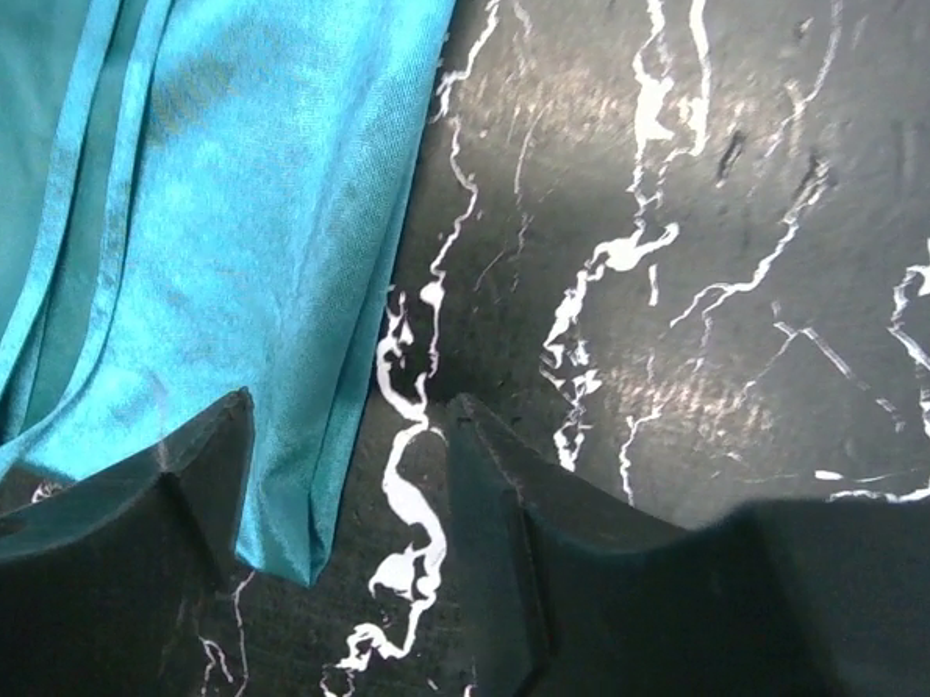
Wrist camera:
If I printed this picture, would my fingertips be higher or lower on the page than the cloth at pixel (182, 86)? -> Lower.
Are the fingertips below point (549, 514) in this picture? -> No.
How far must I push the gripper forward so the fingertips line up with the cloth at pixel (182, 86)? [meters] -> 0.108 meters.
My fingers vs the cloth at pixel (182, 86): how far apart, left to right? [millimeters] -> Left by 51 millimeters.
